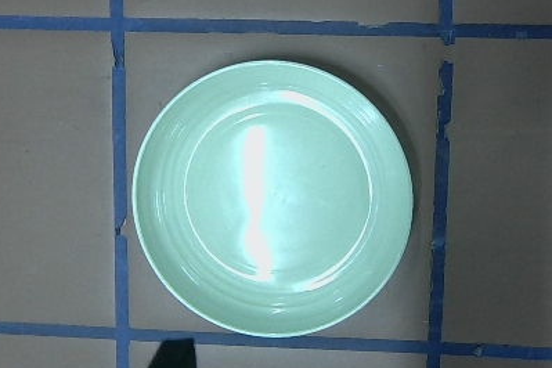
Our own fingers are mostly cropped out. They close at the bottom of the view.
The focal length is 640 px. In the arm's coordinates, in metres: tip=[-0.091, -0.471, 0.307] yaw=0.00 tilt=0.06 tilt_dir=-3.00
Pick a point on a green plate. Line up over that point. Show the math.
Green plate: at (271, 197)
Where the gripper would land: (379, 150)
Error right in the picture ≈ -0.081 m
Error up in the picture ≈ -0.036 m
Picture right, in the arm's axes = (cos(yaw), sin(yaw)) = (cos(0.00), sin(0.00)) = (1.000, 0.000)
Picture up, in the arm's axes = (-sin(yaw), cos(yaw)) = (0.000, 1.000)
Move = error right * picture right + error up * picture up = -0.081 * (1.000, 0.000) + (-0.036) * (0.000, 1.000) = (-0.081, -0.036) m
New position = tip + move = (-0.091, -0.471) + (-0.081, -0.036) = (-0.172, -0.507) m
Distance to move = sqrt((-0.081)^2 + (-0.036)^2) = 0.089 m
Lined up to begin with (within 0.02 m)? 0.089 >= 0.02, so no
